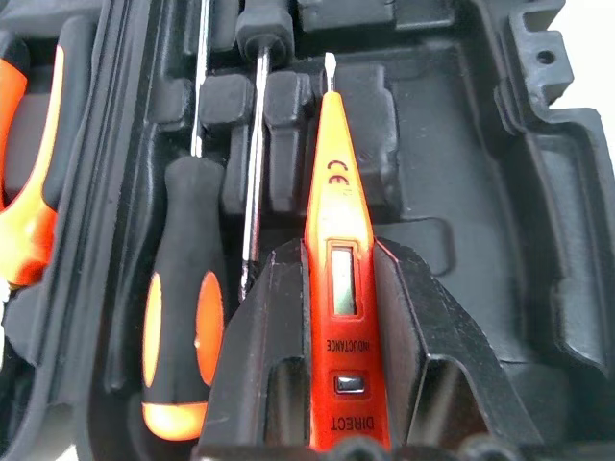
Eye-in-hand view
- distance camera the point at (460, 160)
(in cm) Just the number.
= 12.3
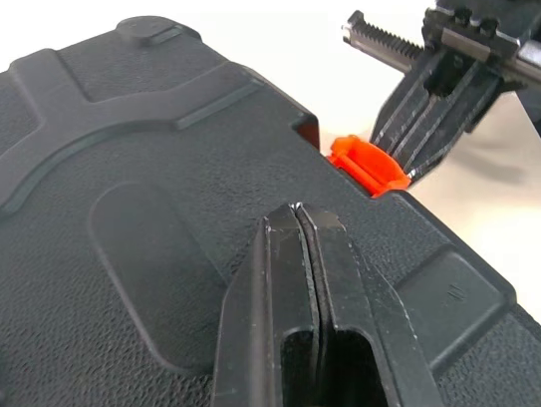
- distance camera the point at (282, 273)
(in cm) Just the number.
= 6.7
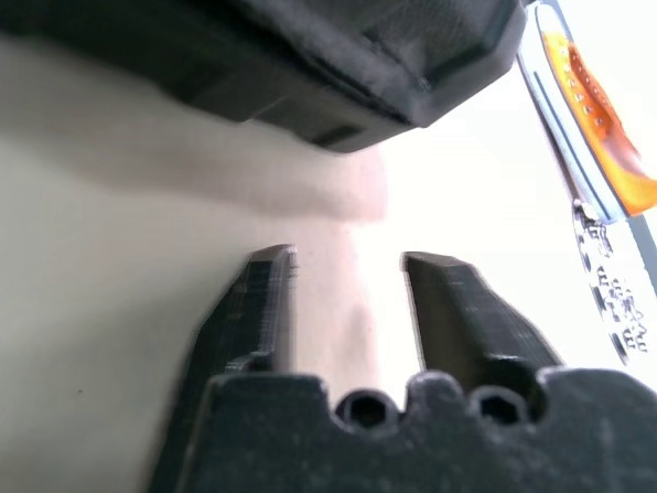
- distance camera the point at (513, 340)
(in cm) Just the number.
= 7.0
